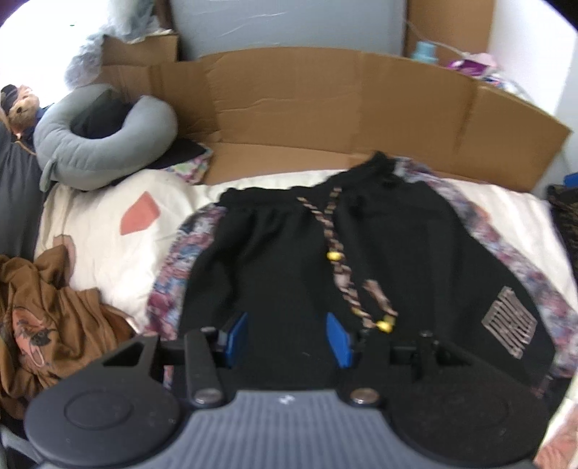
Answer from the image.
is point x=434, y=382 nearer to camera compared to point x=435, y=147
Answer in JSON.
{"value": true}
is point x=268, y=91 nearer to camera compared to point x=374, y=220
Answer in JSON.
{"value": false}
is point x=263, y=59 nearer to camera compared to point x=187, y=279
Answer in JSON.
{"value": false}
